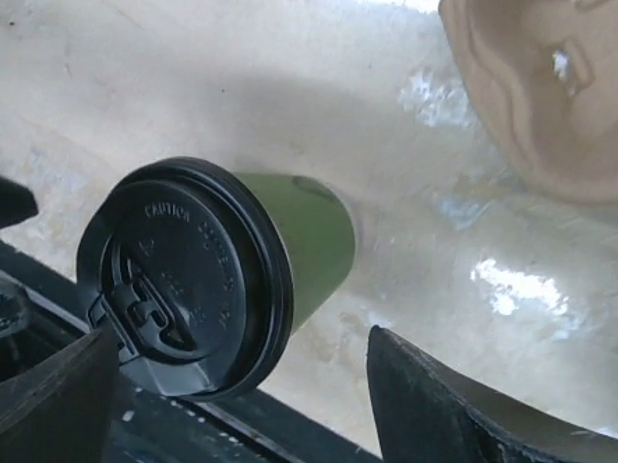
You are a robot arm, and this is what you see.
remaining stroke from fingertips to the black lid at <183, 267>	4.1 cm
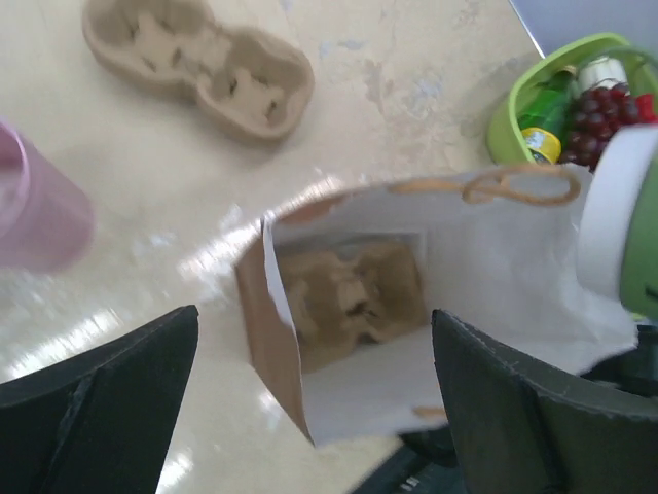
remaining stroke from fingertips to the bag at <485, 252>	15.3 cm
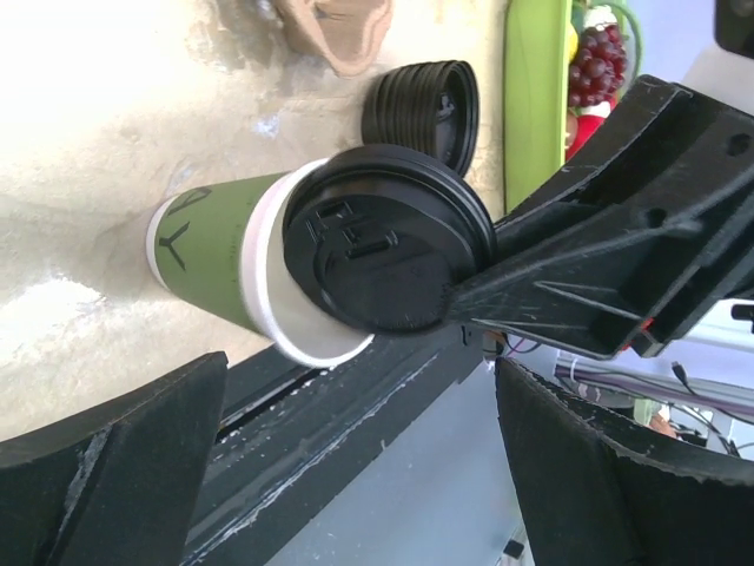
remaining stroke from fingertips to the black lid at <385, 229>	4.2 cm
